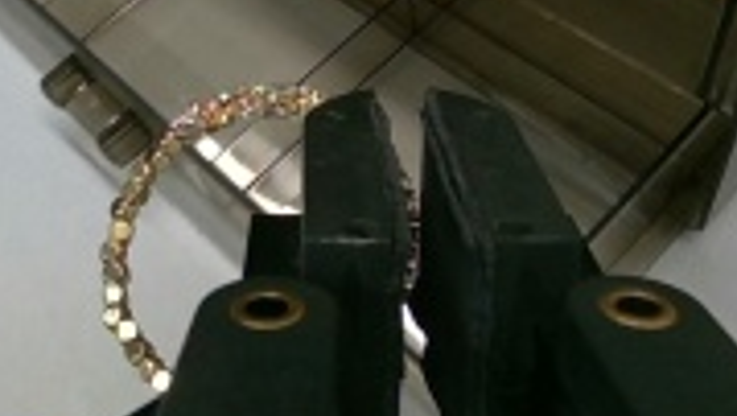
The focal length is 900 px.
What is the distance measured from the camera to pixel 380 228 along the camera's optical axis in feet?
0.26

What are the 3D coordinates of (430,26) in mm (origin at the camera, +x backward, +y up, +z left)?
(-213, 44, -15)

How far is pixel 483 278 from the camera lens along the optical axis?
7.7cm

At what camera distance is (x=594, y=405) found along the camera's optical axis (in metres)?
0.07

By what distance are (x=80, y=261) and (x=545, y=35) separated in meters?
0.12

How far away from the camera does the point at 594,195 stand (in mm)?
196

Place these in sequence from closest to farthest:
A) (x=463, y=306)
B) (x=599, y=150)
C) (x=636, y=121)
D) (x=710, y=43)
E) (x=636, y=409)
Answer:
1. (x=636, y=409)
2. (x=463, y=306)
3. (x=710, y=43)
4. (x=636, y=121)
5. (x=599, y=150)

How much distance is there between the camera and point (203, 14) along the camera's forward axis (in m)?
0.24

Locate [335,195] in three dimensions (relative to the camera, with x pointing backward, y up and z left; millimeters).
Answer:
(-83, 1, 3)

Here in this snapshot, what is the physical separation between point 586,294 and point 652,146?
0.398 feet

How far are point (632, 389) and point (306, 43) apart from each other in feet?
0.58

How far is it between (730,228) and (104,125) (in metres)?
0.14

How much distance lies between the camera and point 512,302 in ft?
0.25

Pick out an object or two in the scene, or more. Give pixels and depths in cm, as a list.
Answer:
- open drawer (277, 55): 22.8 cm

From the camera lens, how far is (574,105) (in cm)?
19.5

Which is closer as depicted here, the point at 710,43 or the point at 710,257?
the point at 710,43

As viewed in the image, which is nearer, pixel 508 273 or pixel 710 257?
pixel 508 273

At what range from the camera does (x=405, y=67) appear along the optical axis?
0.723ft
